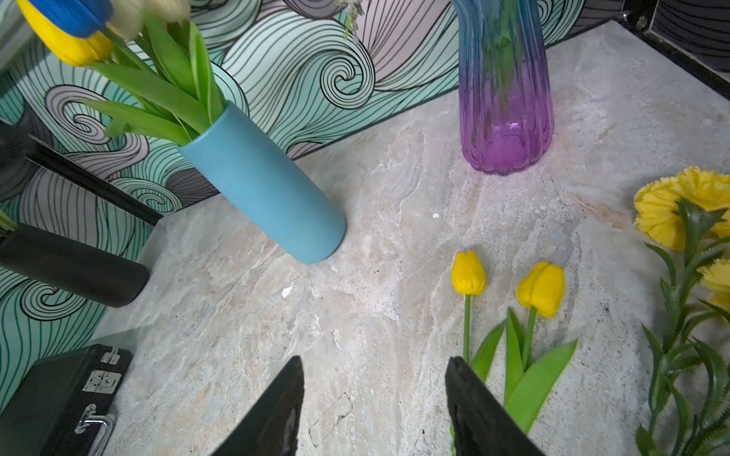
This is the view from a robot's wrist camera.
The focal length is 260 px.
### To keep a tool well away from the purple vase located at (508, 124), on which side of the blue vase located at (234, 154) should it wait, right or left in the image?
left

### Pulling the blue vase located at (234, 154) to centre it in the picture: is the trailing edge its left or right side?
left

